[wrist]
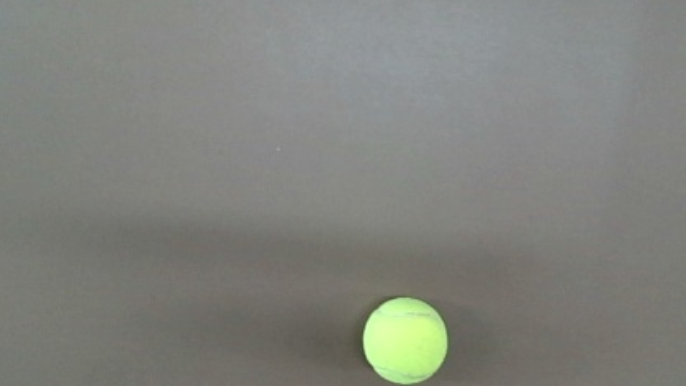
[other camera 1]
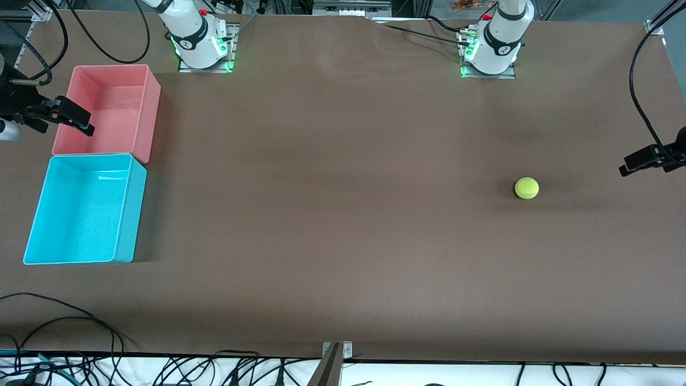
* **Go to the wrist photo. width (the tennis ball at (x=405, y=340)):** 0.067m
